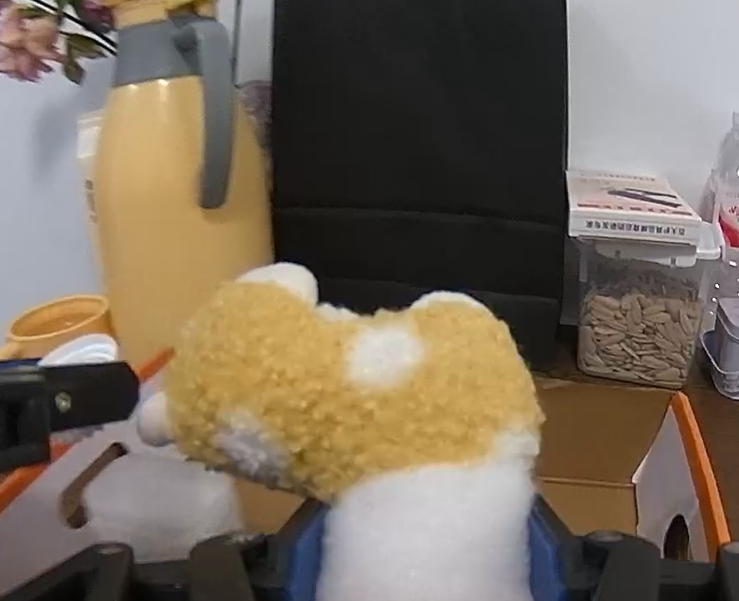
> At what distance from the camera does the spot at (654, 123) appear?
Roughly 519 mm from the viewpoint.
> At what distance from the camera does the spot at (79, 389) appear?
Roughly 122 mm from the viewpoint.
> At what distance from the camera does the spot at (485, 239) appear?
Roughly 493 mm from the viewpoint.
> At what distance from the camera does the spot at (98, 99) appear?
Roughly 716 mm from the viewpoint.
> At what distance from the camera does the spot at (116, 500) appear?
Roughly 244 mm from the viewpoint.
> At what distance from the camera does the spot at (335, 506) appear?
Roughly 116 mm from the viewpoint.
